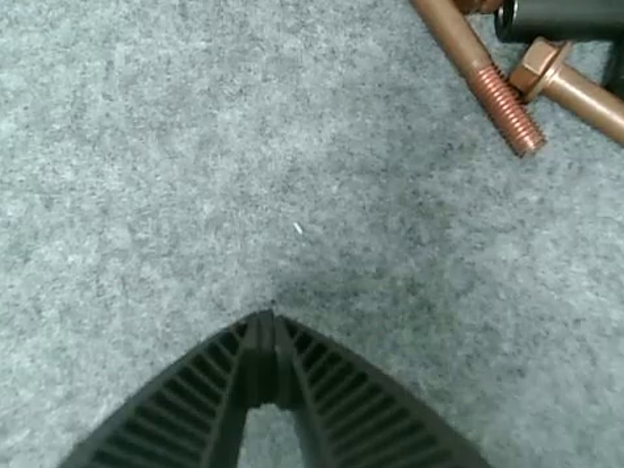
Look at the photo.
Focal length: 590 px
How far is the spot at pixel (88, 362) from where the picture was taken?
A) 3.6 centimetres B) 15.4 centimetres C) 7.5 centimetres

B

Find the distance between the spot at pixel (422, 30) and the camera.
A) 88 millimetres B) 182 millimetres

B

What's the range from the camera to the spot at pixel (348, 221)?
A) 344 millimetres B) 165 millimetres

B

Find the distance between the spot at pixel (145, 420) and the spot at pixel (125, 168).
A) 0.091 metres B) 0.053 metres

A

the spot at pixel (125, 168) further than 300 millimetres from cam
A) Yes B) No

B

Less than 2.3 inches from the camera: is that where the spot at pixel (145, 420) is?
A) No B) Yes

A

